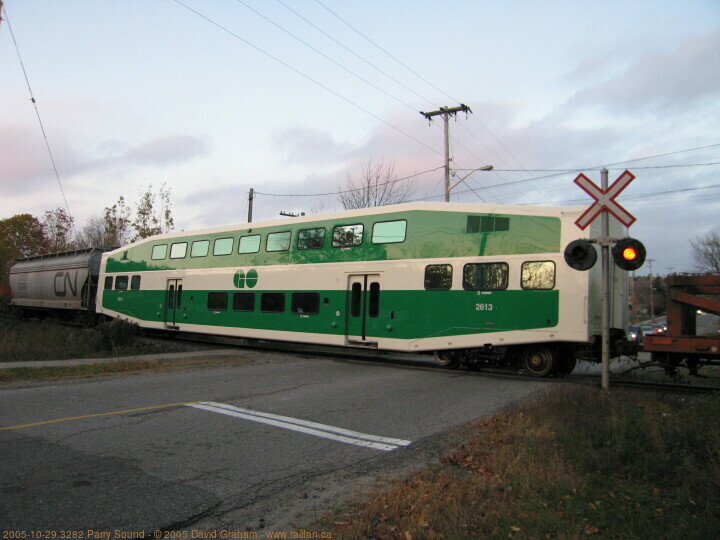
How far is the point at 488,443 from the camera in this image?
6.30 m

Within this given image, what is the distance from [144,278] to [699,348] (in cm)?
2099

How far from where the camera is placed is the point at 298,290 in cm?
1698

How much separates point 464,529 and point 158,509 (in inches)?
98.6

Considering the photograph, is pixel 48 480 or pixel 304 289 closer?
pixel 48 480

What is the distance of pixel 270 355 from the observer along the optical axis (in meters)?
17.4

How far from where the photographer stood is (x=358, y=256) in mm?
15594

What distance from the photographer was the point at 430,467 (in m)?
5.60

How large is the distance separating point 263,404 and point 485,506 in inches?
207

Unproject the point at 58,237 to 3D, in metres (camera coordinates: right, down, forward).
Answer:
(-33.80, -3.64, 58.25)

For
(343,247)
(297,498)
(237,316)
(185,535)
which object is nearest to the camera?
(185,535)

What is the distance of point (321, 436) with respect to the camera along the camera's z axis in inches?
269

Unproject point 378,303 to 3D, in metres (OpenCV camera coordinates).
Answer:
(0.54, 0.97, 15.05)

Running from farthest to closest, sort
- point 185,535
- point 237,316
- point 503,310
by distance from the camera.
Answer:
1. point 237,316
2. point 503,310
3. point 185,535

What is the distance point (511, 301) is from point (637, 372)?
8.54 metres

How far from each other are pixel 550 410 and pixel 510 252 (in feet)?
20.3

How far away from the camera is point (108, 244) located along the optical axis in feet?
163

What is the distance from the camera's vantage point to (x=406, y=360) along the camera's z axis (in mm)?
18188

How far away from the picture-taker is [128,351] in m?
17.9

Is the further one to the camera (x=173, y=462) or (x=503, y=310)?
(x=503, y=310)

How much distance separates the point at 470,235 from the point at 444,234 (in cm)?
75

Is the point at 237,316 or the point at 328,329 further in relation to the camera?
the point at 237,316

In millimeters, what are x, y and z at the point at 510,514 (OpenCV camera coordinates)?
(1169, 1899, 4035)
